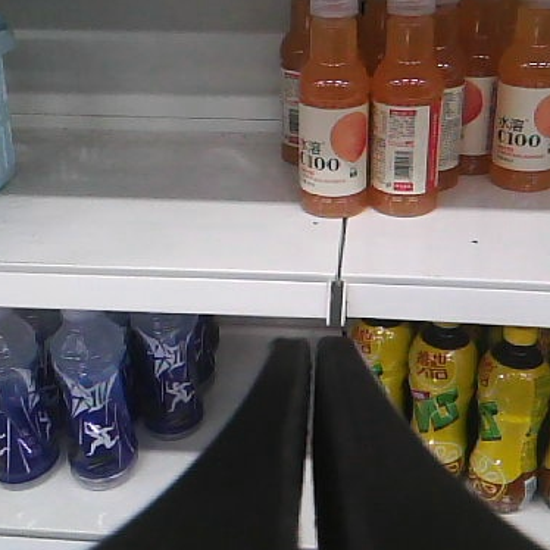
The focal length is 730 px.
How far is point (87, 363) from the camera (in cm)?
70.8
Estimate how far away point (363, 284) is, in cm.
56.5
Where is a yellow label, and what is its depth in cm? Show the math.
Location: (512, 394)
Opposite edges: (480, 417), (538, 425)
Apparent size = sqrt((538 - 480)^2 + (425 - 417)^2) = 59 px
True size: about 5.3 cm
Depth = focal length * true size / apparent size = 730 * 5.3 / 59 = 65.6 cm
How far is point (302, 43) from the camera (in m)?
0.72
